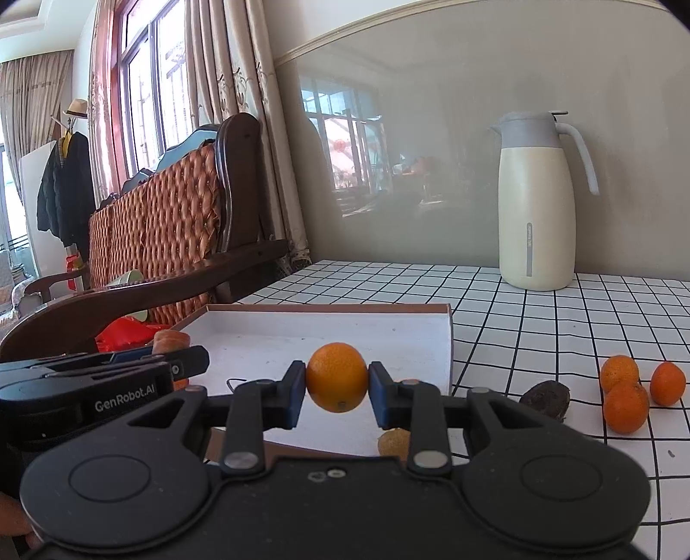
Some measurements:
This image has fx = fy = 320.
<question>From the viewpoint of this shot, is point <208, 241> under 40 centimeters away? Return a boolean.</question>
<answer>false</answer>
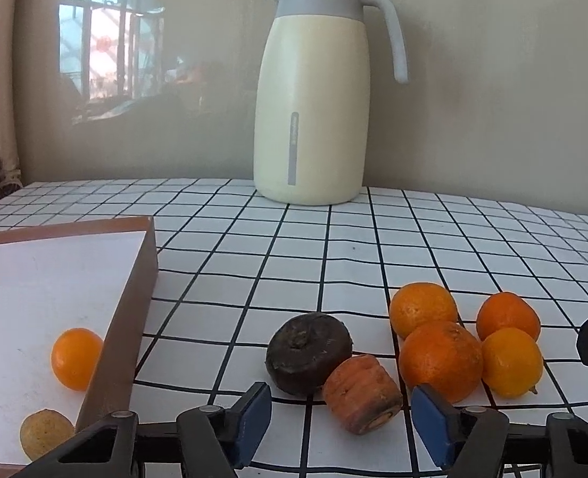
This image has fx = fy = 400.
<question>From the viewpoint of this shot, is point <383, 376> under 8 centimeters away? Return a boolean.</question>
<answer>false</answer>
